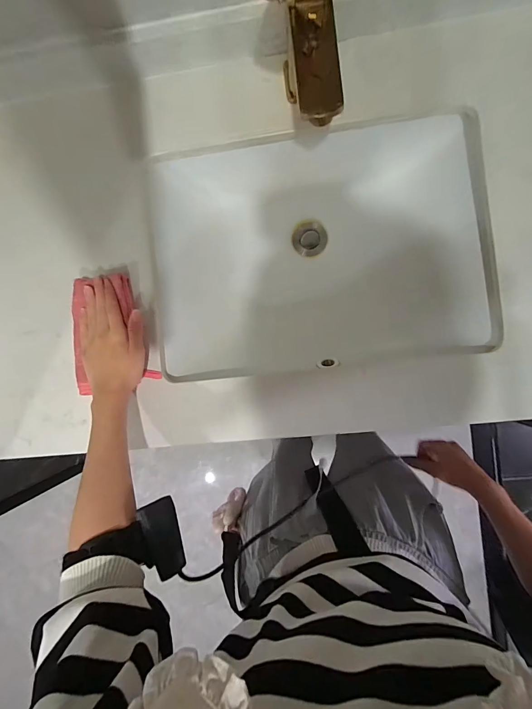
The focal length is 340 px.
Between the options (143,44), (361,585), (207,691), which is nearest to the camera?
(207,691)

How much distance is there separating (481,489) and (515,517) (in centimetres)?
4.9

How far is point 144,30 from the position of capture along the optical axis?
39.2cm

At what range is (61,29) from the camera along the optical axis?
39.1cm

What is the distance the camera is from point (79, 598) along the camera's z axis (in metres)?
0.265

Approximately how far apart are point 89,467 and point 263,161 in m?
0.497

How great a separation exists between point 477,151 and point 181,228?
1.335 feet

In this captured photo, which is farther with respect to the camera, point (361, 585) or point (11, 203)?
point (11, 203)

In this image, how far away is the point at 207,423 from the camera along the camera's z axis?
0.441 metres

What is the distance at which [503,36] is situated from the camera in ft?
1.247

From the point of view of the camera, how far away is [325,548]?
0.391 metres

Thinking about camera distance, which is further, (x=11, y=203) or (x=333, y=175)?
(x=333, y=175)

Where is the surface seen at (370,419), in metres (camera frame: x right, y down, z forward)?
(0.162, 0.101, 0.525)

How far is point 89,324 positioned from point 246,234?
0.942ft

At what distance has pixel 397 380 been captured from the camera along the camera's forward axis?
0.505 metres

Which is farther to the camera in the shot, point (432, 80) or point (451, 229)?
point (451, 229)

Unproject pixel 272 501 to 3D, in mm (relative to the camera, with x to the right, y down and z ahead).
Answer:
(10, 227, 525)

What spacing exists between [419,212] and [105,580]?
57.4 cm

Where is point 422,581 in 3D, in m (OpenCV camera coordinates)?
(0.152, 0.221, 0.331)

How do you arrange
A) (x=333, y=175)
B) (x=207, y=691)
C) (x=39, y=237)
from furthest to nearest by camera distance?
(x=333, y=175), (x=39, y=237), (x=207, y=691)

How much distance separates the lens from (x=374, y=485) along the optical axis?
0.503 m

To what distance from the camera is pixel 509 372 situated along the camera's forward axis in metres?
0.406

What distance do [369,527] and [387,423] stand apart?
15.9cm
